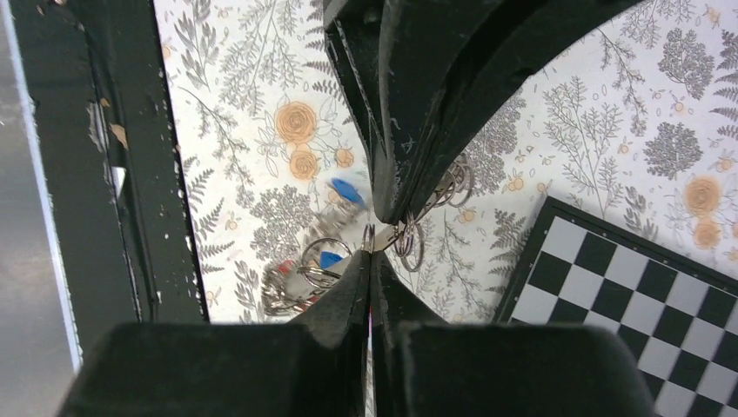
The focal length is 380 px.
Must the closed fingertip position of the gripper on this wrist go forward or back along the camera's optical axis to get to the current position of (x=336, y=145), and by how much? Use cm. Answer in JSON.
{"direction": "forward", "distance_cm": 21.7}

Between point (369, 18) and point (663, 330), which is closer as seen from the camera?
point (369, 18)

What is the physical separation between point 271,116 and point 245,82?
41mm

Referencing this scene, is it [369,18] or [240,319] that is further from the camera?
[240,319]

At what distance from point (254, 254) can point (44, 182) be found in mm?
205

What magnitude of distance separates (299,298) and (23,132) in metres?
0.299

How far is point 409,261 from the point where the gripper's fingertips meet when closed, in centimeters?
23.3

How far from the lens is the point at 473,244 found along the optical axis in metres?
0.381

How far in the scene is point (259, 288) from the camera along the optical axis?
370mm

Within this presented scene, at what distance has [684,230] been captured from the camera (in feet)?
1.293

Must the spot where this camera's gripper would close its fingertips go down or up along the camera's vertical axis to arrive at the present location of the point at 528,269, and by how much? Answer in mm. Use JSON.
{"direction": "down", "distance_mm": 37}

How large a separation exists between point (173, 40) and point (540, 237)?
15.66 inches

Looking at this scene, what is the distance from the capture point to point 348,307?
8.9cm

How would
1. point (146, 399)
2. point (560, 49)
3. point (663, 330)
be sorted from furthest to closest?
point (663, 330)
point (560, 49)
point (146, 399)

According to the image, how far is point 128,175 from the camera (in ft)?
1.165

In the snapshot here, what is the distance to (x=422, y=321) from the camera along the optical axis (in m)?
0.080

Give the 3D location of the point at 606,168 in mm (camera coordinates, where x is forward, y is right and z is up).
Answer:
(385, 241, 45)

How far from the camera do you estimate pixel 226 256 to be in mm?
366

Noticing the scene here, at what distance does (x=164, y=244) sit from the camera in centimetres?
36.2

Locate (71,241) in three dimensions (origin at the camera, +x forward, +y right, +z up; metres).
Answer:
(0.353, -0.285, -0.027)

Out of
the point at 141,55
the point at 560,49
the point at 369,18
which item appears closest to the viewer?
the point at 560,49

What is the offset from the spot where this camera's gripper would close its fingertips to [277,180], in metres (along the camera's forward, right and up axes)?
(0.216, -0.092, 0.050)

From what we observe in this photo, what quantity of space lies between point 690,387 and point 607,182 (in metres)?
0.227

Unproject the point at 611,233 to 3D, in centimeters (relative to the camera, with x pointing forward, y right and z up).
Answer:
(36.8, 23.5, -2.0)

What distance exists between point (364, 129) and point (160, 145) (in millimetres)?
284

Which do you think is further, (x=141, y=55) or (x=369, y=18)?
(x=141, y=55)

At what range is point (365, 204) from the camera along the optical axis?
0.371 m
